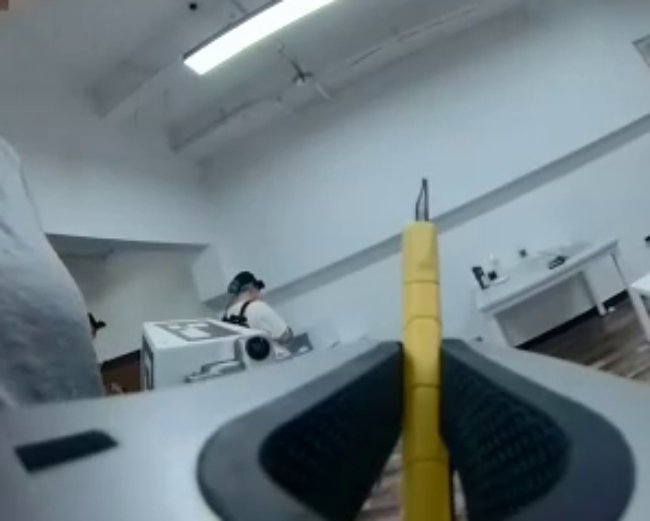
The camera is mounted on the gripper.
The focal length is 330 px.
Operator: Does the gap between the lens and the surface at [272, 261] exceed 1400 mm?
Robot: Yes
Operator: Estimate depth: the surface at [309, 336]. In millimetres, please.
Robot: 3086 mm
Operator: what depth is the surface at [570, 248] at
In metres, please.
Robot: 1.994 m
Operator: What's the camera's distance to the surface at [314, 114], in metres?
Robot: 3.088 m
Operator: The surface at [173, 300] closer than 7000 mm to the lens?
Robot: Yes
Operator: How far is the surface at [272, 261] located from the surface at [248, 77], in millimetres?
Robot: 1777 mm
